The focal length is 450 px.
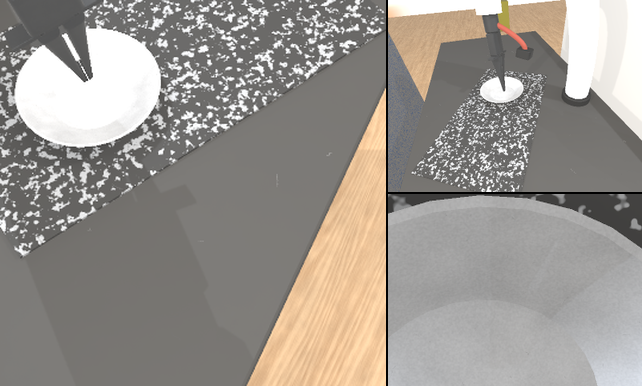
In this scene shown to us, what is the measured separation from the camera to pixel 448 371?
14.4 centimetres

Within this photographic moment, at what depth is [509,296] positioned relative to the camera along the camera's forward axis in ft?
0.46

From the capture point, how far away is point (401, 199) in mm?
133

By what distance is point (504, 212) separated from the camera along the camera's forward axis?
0.12 meters

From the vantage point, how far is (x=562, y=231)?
12.5 centimetres

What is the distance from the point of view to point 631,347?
0.15 m
